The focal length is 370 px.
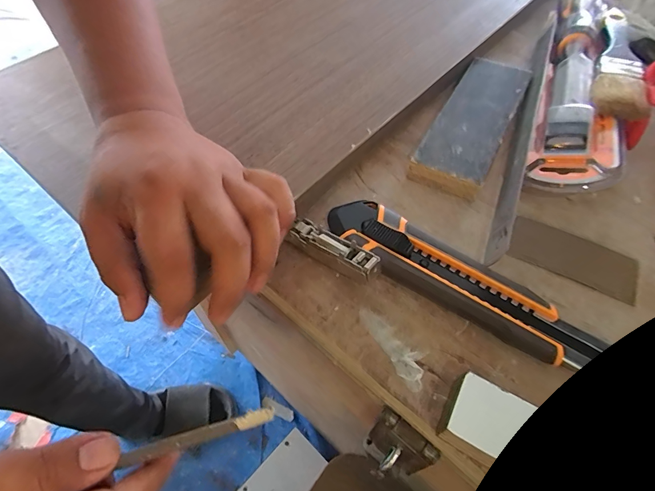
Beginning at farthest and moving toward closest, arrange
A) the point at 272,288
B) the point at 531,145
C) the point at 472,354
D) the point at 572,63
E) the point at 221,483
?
the point at 221,483 > the point at 572,63 > the point at 531,145 > the point at 272,288 > the point at 472,354

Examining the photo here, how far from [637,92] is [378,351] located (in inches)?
11.30

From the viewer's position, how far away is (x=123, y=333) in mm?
997

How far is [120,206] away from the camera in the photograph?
198 millimetres

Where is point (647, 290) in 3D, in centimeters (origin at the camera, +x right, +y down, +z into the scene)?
(21.5, 3.0, 25.3)

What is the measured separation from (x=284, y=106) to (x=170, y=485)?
0.850 meters

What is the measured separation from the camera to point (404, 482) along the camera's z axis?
1.404 feet

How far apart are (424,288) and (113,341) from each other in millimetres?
1012

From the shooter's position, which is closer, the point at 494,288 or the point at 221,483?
the point at 494,288

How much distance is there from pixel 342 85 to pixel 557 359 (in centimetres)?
26.6

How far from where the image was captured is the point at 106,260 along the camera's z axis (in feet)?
0.687

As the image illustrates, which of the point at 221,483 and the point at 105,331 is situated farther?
the point at 105,331

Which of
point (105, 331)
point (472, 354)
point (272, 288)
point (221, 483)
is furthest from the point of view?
point (105, 331)

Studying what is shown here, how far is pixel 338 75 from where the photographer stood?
1.115ft

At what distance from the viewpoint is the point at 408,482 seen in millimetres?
428

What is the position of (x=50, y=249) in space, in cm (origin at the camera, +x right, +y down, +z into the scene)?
(-86.5, 1.3, 114.5)

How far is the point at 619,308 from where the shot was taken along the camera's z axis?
246 mm

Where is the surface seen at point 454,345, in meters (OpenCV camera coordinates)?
(0.079, 0.062, 0.231)

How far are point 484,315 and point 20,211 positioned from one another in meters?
1.503

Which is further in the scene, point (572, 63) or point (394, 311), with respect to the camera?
point (572, 63)

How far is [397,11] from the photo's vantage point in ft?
1.404

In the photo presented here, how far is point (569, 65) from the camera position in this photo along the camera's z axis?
33.8 cm

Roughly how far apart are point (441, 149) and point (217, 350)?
84.8cm
